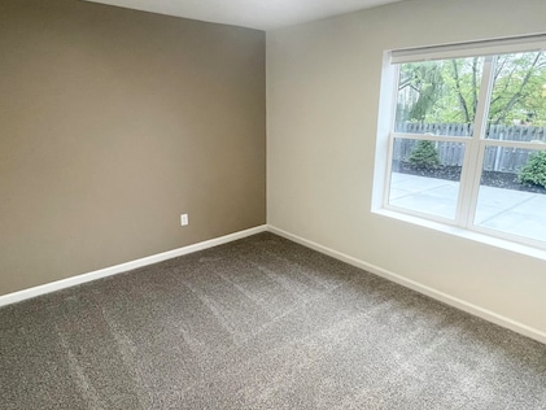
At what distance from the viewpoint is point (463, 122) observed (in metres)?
2.56

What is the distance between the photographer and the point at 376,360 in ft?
6.90

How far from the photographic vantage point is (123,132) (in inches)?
120

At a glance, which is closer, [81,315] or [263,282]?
[81,315]

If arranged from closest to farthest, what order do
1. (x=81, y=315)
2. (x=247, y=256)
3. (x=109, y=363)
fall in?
(x=109, y=363), (x=81, y=315), (x=247, y=256)

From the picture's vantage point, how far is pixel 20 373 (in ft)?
6.68

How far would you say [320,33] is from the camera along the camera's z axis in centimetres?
319

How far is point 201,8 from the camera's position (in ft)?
9.36

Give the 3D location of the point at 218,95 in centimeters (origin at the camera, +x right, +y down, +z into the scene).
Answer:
(-55, -112, 354)

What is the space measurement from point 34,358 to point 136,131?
74.0 inches

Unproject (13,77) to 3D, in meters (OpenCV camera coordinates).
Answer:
(-1.83, -0.90, 2.52)

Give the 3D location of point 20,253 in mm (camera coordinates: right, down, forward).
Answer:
(-1966, 382, 2758)

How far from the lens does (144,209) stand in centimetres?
331

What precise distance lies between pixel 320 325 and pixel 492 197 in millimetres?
1596

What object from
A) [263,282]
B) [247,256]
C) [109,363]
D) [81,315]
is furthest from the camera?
[247,256]

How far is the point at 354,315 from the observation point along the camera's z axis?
255 cm

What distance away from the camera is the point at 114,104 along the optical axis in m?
2.96

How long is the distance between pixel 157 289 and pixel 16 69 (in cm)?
193

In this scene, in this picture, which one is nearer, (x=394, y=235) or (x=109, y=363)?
(x=109, y=363)

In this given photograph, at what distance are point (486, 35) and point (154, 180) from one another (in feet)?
9.48

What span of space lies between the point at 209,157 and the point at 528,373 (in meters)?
3.12

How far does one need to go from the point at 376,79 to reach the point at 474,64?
715 mm

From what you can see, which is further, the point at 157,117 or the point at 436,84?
the point at 157,117
